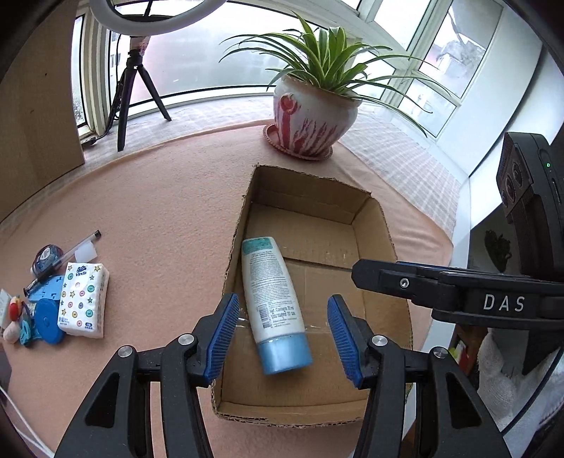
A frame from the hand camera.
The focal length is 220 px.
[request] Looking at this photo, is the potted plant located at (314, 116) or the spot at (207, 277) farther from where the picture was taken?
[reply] the potted plant located at (314, 116)
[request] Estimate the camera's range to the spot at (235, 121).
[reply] approximately 441 mm
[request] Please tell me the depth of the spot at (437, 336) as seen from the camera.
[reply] approximately 249 mm
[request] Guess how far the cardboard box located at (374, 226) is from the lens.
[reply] approximately 268 mm
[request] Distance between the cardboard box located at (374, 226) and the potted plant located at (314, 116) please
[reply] approximately 196 mm
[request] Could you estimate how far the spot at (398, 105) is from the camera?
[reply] approximately 1171 mm
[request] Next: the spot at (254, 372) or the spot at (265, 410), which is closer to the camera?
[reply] the spot at (265, 410)
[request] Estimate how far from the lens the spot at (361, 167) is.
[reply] approximately 448 mm
